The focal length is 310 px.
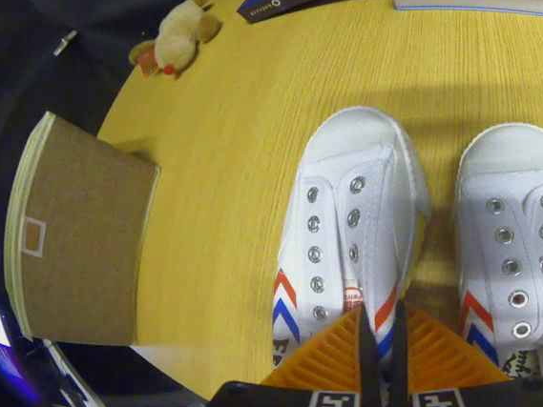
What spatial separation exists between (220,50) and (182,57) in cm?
7.0

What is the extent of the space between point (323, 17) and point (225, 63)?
0.153 meters

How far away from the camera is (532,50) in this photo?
0.517ft

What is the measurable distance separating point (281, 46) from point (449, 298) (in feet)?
1.158

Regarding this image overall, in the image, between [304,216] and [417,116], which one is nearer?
[304,216]

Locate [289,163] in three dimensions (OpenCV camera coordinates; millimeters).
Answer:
(15, -39, 268)

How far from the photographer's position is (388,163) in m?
0.142

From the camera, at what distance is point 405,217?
13.4 cm

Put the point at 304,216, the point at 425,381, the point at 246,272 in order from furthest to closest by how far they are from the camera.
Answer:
the point at 246,272
the point at 304,216
the point at 425,381

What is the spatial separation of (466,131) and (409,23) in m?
0.159

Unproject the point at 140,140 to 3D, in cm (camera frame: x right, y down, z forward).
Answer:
(-22.5, -10.9, 48.0)

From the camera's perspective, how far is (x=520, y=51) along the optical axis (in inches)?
6.49

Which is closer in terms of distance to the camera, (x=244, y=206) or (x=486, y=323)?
(x=486, y=323)

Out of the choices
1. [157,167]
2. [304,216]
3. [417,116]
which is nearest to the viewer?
[304,216]

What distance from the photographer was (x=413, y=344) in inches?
3.94

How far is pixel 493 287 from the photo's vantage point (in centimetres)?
11.1

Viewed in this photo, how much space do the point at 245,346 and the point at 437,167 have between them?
23.0cm

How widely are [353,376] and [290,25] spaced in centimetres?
42.0

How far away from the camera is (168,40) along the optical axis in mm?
449

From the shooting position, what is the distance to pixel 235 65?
38.3cm

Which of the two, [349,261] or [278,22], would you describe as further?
[278,22]

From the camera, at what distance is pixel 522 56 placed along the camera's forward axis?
163mm

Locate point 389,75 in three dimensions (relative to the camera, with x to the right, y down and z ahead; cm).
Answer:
(9.5, -12.7, 23.4)
